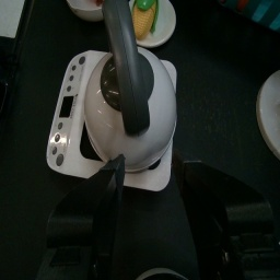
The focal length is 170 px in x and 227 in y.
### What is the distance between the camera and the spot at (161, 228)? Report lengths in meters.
0.231

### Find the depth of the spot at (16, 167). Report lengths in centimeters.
25.9

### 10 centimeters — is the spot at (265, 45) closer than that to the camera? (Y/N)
N.

